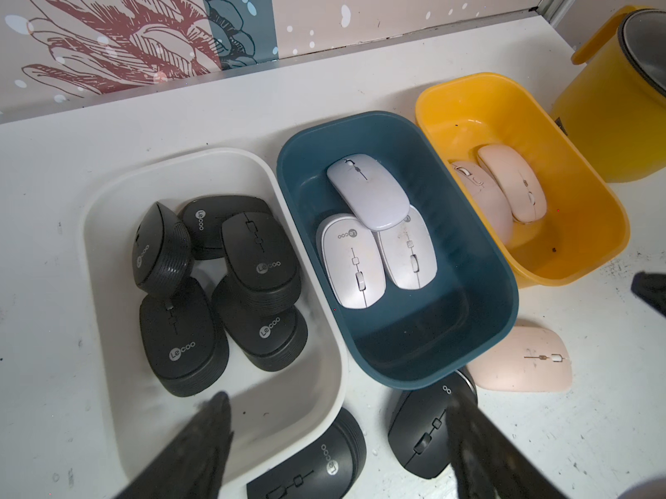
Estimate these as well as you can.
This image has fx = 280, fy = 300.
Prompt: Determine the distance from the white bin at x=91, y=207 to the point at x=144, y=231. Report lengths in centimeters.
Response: 4.1

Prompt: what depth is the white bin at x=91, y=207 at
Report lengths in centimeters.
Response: 23.4

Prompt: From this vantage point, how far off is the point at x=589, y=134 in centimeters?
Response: 35.6

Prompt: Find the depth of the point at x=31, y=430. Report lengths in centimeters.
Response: 23.2

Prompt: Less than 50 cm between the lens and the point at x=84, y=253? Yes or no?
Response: Yes

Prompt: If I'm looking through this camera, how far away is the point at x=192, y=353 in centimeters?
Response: 23.3

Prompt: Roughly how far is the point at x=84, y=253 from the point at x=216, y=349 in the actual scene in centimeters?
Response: 12.3

